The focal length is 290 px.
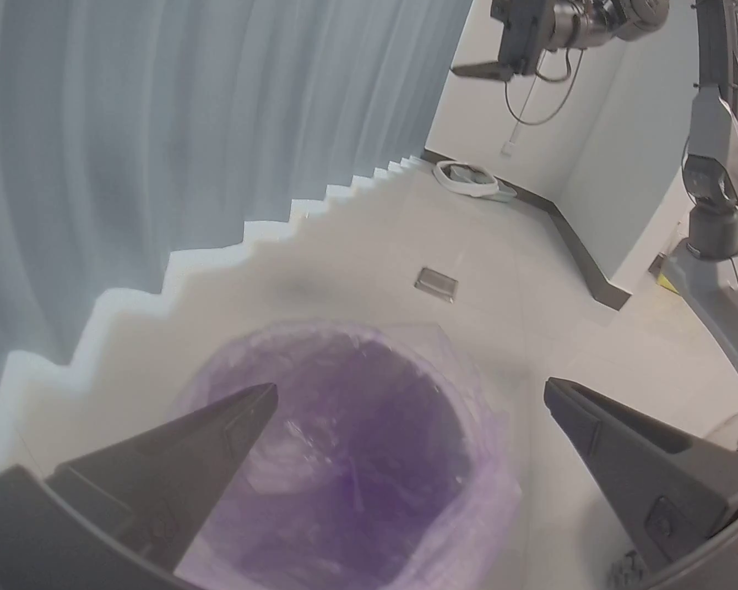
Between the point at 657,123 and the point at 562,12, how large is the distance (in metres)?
1.179

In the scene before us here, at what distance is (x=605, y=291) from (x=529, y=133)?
1261 millimetres

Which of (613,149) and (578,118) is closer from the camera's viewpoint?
(613,149)

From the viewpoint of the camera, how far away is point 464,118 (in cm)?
161.4

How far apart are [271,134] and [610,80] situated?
2.058 meters

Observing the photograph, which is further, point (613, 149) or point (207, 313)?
point (613, 149)

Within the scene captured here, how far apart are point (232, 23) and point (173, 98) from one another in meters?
0.159

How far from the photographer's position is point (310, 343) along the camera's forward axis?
267mm

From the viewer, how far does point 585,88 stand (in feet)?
3.909

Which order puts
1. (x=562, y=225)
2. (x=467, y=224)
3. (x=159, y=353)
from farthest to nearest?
(x=562, y=225)
(x=467, y=224)
(x=159, y=353)

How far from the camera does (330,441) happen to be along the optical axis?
0.381m

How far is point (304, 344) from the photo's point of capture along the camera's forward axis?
26.4 cm

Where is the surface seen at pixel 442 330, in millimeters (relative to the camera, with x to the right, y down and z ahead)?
(170, 86, 659)

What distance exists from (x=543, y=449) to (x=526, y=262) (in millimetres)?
777

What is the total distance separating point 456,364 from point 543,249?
94.2cm

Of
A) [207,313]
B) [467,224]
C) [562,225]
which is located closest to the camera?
[207,313]

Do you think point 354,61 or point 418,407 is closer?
point 418,407

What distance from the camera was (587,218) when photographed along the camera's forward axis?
1163mm

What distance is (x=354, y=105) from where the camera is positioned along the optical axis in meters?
0.800

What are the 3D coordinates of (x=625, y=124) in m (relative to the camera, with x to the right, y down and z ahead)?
(1.284, -0.815, 0.913)

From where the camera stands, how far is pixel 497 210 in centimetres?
144.0

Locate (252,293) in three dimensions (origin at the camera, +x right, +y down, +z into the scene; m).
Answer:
(-0.256, 0.002, 0.616)

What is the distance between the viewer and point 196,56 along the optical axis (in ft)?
1.071
